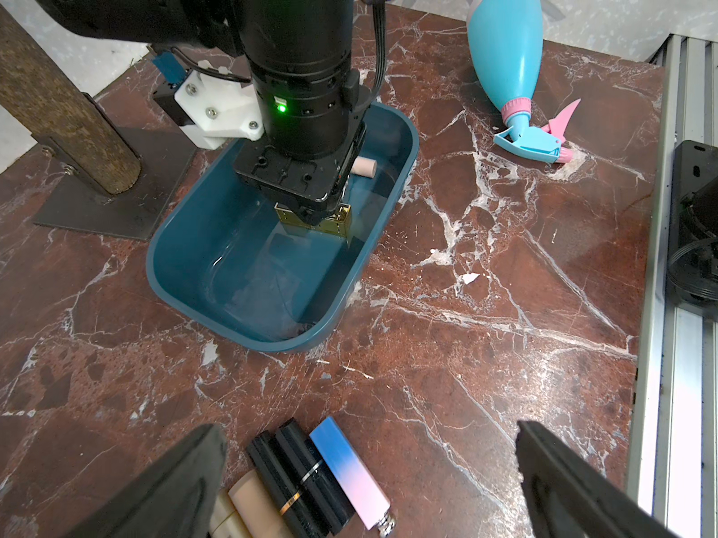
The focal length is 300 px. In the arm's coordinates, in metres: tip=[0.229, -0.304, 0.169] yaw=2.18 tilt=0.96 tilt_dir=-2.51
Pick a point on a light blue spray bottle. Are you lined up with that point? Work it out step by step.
Light blue spray bottle: pixel (505, 23)
Where the gripper would land, going straight down: (375, 439)
Gap right in the image ≈ 0.156 m
Gap up in the image ≈ 0.393 m
Image right, in the arm's axes = (cos(yaw), sin(yaw)) = (cos(2.18), sin(2.18)) = (-0.572, 0.820)
Image up, in the arm's axes = (-sin(yaw), cos(yaw)) = (-0.820, -0.572)
Move = gap right · image right + gap up · image up = 0.156 · (-0.572, 0.820) + 0.393 · (-0.820, -0.572) = (-0.411, -0.097) m
Target = tip + move = (0.229, -0.304) + (-0.411, -0.097) = (-0.182, -0.401) m
Distance to move = √((-0.411)² + (-0.097)²) = 0.422 m
Lined up (within 0.02 m)? 0.422 ≥ 0.02, so no
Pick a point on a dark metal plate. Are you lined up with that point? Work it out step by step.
Dark metal plate: pixel (122, 215)
Where the gripper would land, going straight down: (375, 439)
Gap right in the image ≈ -0.276 m
Gap up in the image ≈ 0.206 m
Image right, in the arm's axes = (cos(yaw), sin(yaw)) = (cos(2.18), sin(2.18)) = (-0.572, 0.820)
Image up, in the arm's axes = (-sin(yaw), cos(yaw)) = (-0.820, -0.572)
Move = gap right · image right + gap up · image up = -0.276 · (-0.572, 0.820) + 0.206 · (-0.820, -0.572) = (-0.011, -0.344) m
Target = tip + move = (0.229, -0.304) + (-0.011, -0.344) = (0.218, -0.648) m
Distance to move = √((-0.011)² + (-0.344)²) = 0.344 m
Lined up (within 0.02 m)? 0.344 ≥ 0.02, so no
